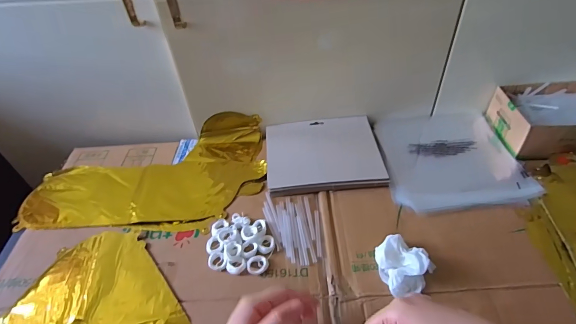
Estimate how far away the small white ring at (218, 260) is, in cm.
47.7
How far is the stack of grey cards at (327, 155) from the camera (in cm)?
60.0
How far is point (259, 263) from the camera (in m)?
0.47
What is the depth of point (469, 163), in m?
0.60
